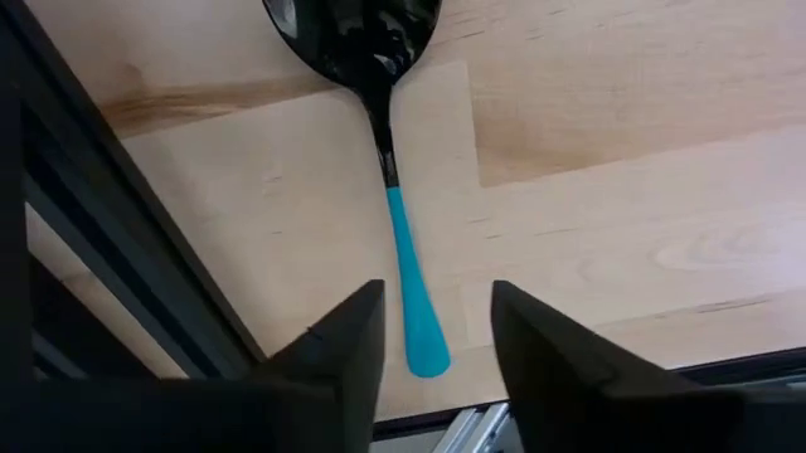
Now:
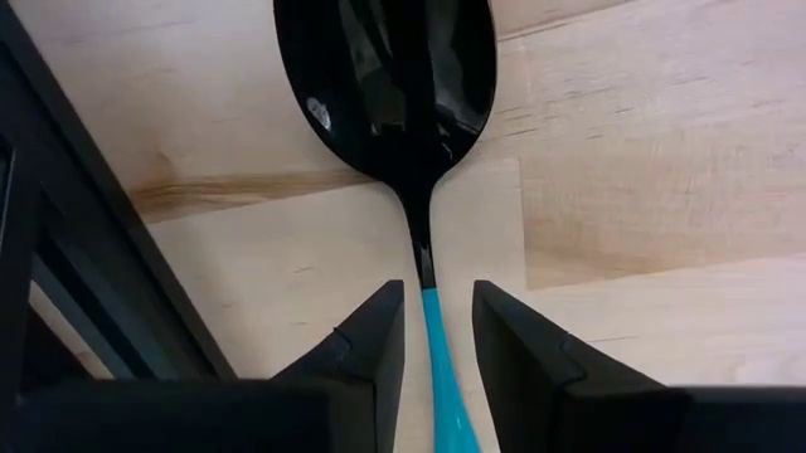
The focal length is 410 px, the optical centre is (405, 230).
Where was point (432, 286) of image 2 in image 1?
[395, 185]
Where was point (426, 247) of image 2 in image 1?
[388, 150]
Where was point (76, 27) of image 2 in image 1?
out of view
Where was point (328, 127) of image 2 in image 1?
[291, 28]
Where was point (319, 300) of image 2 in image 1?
[293, 208]
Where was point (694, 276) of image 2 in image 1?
[623, 168]
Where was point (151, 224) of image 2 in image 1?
[127, 139]
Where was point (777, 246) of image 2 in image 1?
[689, 137]
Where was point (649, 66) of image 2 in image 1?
out of view
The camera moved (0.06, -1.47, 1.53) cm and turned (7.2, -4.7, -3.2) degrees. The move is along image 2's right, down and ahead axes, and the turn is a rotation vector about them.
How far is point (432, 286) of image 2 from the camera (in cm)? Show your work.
Same point in image 1: (395, 185)
Lens distortion: small
Corrected for the turn = (395, 185) rotated by (-7.2, 4.7, 3.2) degrees = (430, 237)
Shift in y = 237 - 286 = -49 px
Pixels from centre = 237 - 230 = 7 px
Depth = (focal length * move down - pixels from centre * move ahead) / shift = (410 * (-1.47) - 7 * 1.53) / (-49) = (-602.7 - 10.71) / (-49) = -613.41 / (-49) = 12.5 cm
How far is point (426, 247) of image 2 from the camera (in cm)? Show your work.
Same point in image 1: (388, 150)
Lens distortion: small
Corrected for the turn = (388, 150) rotated by (-7.2, 4.7, 3.2) degrees = (425, 203)
Shift in y = 203 - 247 = -44 px
Pixels from centre = 203 - 230 = -27 px
Depth = (focal length * move down - pixels from centre * move ahead) / shift = (410 * (-1.47) - (-27) * 1.53) / (-44) = (-602.7 - (-41.31)) / (-44) = -561.39 / (-44) = 12.8 cm
